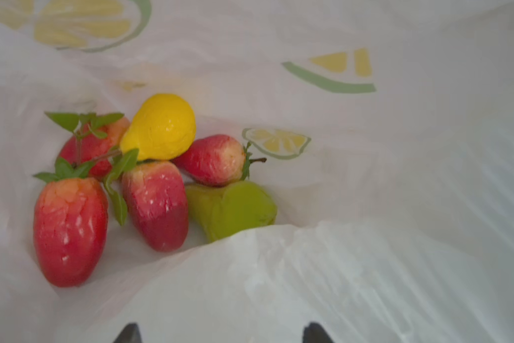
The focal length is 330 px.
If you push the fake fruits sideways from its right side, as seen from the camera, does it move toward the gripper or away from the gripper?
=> away from the gripper
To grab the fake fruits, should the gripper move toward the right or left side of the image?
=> left
